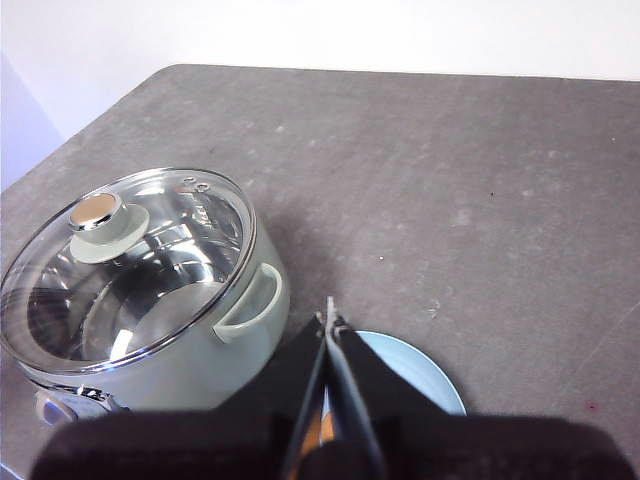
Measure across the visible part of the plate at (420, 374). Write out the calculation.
Physical size: about 10.6 cm
Edges: (369, 331), (464, 406)
Apparent size = sqrt((464 - 369)^2 + (406 - 331)^2) = 121 px
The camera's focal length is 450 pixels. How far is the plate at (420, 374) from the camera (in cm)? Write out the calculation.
Distance from the camera = focal length * physical size / apparent size = 450 * 10.6 / 121 = 39.4 cm
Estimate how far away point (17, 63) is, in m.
1.327
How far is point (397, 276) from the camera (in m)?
0.503
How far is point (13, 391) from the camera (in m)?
0.495
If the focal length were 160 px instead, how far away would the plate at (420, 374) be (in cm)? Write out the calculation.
Distance from the camera = focal length * physical size / apparent size = 160 * 10.6 / 121 = 14.0 cm
